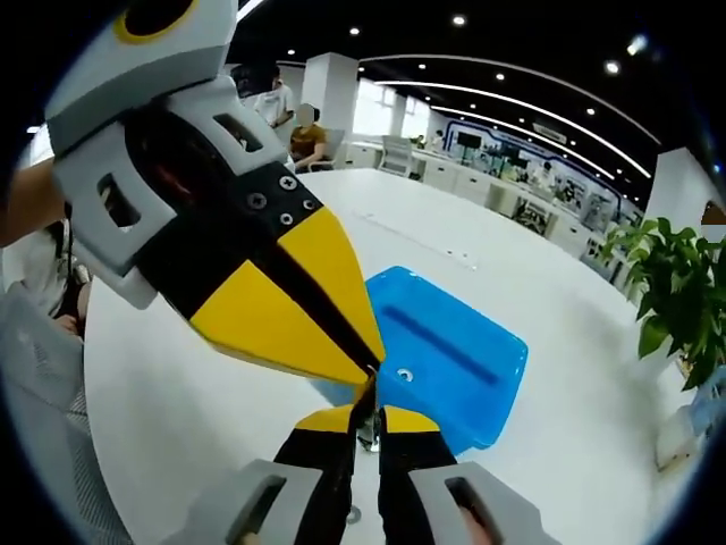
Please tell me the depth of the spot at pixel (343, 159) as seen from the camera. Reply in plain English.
I'd say 322 cm.

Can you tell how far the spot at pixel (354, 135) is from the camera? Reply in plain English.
Around 410 cm.

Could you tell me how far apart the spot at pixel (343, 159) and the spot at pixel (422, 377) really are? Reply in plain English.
Best guess: 363 cm.

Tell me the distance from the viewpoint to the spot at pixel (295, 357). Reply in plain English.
About 5 cm.

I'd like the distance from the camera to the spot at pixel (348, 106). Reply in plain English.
It's about 364 cm away.

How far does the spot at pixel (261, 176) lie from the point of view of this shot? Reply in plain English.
6 cm.

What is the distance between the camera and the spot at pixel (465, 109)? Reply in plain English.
Depth: 421 cm.

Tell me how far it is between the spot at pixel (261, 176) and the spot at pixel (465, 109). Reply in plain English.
I'd say 640 cm.

